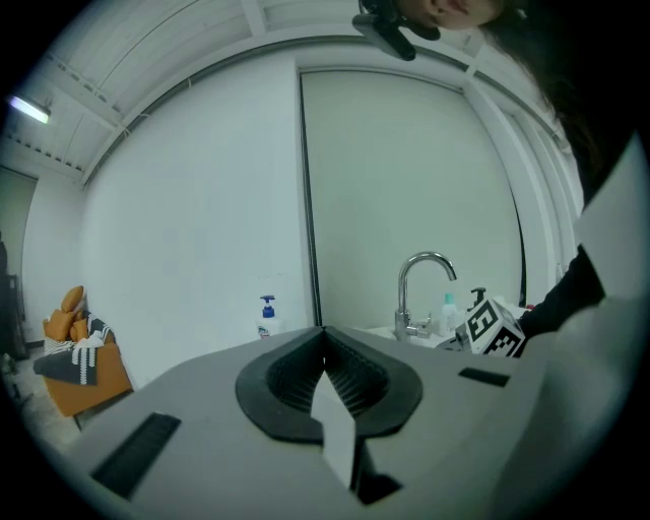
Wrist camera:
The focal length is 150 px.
Could you tell me how far apart pixel <358, 149> and the faucet at <402, 293> really are? (in metres) Just the number.
Answer: 0.711
Could you tell me how far apart pixel <388, 143> and pixel <286, 269> really are? (in metres) Just the number.
Answer: 0.827
Could you tell me how far apart pixel <345, 172> and pixel <397, 234> really are? (in metres) Just the number.
Answer: 0.375
Could you tell me how far apart pixel <439, 295> and pixel <293, 121> really are? (in metres) Just the number.
Answer: 1.017
Does pixel <397, 234> appear closer to the camera than the faucet at <402, 293> in this picture? Write 1 for yes and 0 for no.
Answer: 0
Estimate how far from the lens pixel <286, 269> is. (in metres) Just the number.
Answer: 0.468
what depth is pixel <439, 295> at
(in metres) Just the number.
Answer: 0.607
Compare the depth of pixel <358, 149> and pixel <293, 121>; which is closer to the camera?
Answer: pixel <293, 121>
